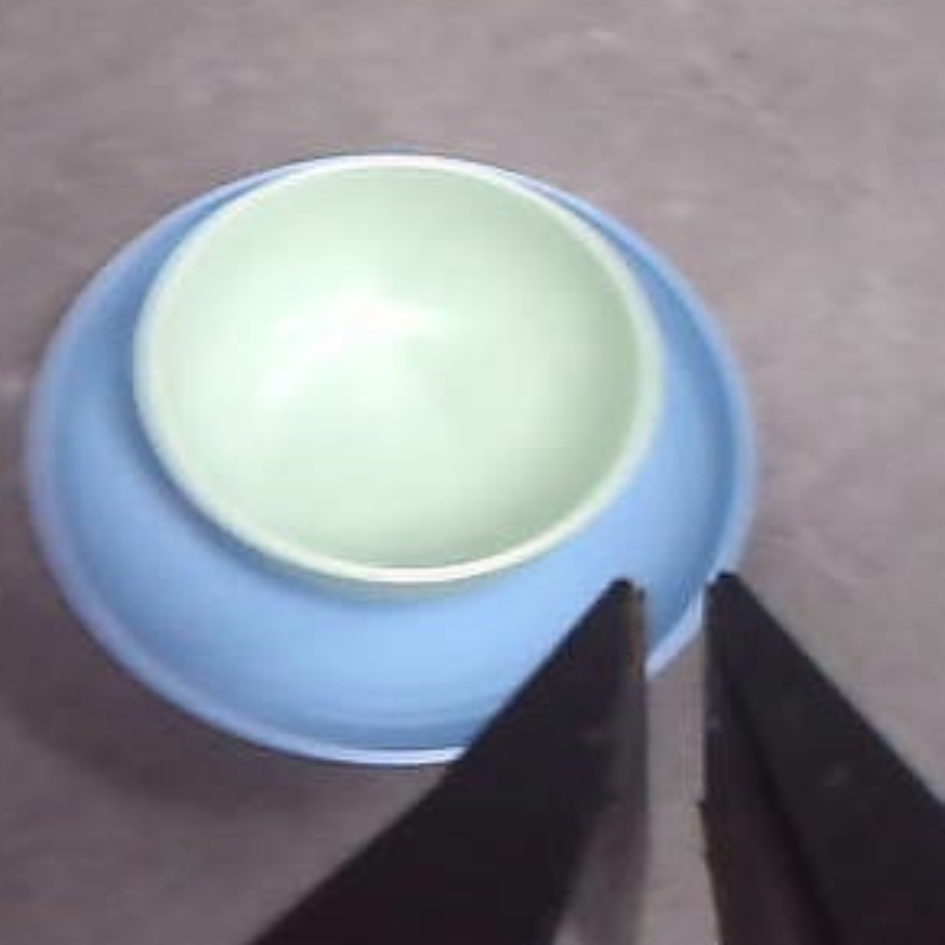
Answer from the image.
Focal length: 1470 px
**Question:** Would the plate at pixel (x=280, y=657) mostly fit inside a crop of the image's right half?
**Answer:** no

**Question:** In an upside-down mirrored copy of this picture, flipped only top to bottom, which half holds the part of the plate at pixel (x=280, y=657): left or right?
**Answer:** left

